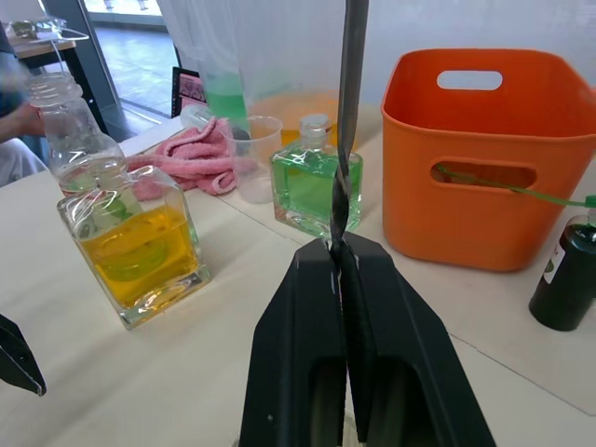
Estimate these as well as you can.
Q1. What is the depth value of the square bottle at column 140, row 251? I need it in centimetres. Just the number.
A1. 30.0

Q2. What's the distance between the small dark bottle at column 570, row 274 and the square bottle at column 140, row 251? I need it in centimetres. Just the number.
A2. 33.2

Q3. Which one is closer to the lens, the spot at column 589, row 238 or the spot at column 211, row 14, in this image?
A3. spot at column 589, row 238

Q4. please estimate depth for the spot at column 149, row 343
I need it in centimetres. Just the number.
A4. 31.1

